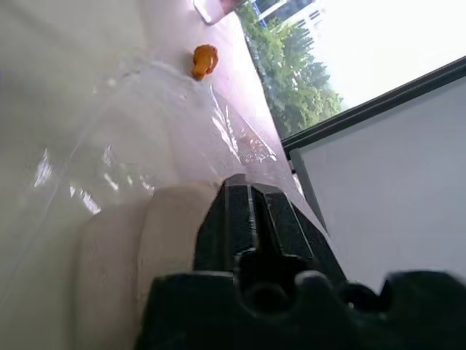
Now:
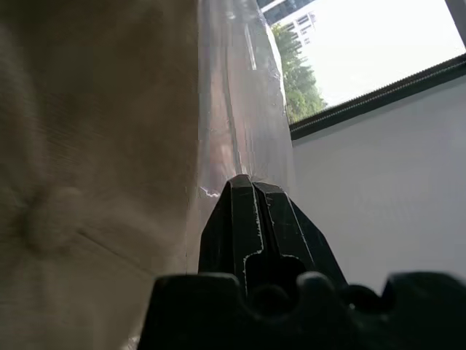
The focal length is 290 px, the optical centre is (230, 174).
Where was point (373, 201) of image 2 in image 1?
[401, 195]
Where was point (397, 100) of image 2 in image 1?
[421, 93]
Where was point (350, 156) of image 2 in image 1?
[375, 152]
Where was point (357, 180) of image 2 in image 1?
[383, 175]
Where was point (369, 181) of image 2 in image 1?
[396, 176]
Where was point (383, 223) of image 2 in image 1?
[413, 217]
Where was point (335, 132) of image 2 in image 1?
[358, 128]
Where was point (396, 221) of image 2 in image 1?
[426, 214]
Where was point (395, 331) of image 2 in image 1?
on the gripper
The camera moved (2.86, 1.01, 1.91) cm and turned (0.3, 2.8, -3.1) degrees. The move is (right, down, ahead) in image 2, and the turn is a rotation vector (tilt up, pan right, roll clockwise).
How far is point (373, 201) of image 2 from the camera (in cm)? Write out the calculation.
Same point in image 1: (401, 195)
Lens distortion: small
With the camera's turn undone = (401, 195) rotated by (-0.3, -2.8, 3.1) degrees = (381, 205)
Parallax in x = 381 - 373 = 8 px, too small to triangulate
Estimated depth ~ 60.9 cm
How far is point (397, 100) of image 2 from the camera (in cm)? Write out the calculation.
Same point in image 1: (421, 93)
Lens distortion: small
With the camera's turn undone = (421, 93) rotated by (-0.3, -2.8, 3.1) degrees = (405, 107)
Parallax in x = 405 - 397 = 8 px, too small to triangulate
Estimated depth ~ 63.7 cm
